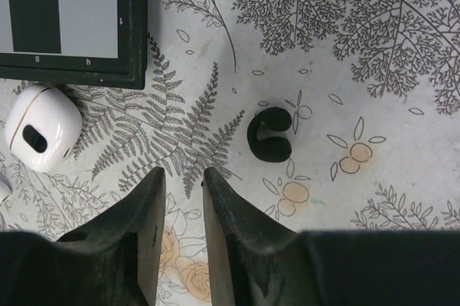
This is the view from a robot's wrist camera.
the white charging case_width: 4.4 cm.
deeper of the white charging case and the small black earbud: The white charging case.
